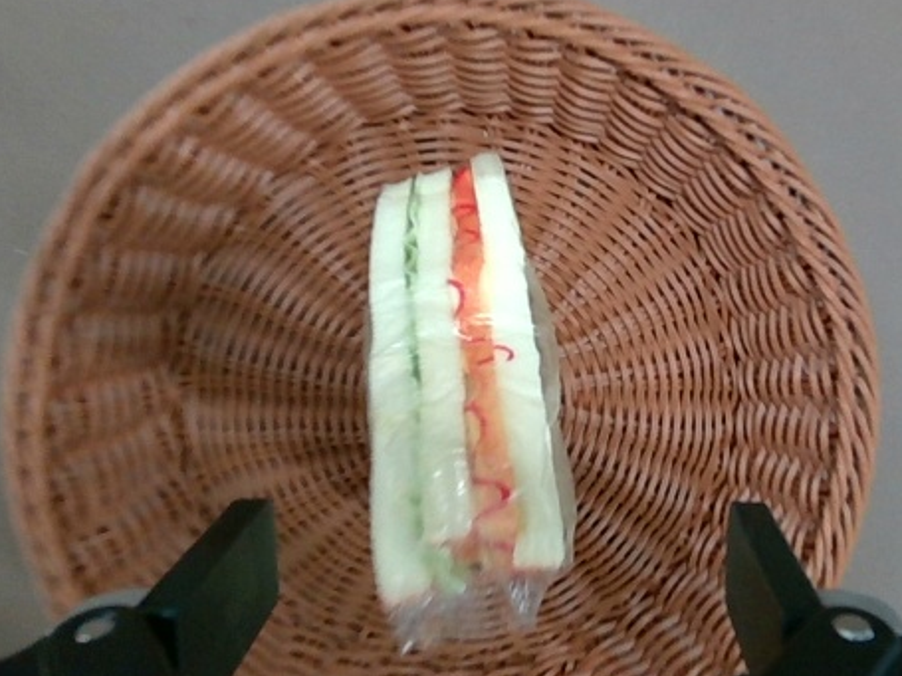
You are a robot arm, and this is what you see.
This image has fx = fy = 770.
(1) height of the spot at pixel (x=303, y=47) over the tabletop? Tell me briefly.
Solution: It's 54 mm up.
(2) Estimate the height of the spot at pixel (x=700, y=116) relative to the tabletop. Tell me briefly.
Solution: Its height is 59 mm.
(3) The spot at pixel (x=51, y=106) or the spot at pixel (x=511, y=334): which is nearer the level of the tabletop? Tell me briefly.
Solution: It's the spot at pixel (x=51, y=106).
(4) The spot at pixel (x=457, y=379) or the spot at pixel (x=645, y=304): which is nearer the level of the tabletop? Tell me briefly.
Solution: The spot at pixel (x=645, y=304) is lower.
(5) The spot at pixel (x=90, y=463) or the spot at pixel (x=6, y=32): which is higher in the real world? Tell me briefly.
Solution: It's the spot at pixel (x=90, y=463).
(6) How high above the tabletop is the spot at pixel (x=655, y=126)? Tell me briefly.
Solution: It's 38 mm up.
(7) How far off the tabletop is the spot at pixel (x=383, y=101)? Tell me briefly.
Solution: It's 24 mm up.
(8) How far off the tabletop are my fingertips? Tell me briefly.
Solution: The tips are 153 mm up.
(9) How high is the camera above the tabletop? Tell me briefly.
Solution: The camera is at 314 mm.
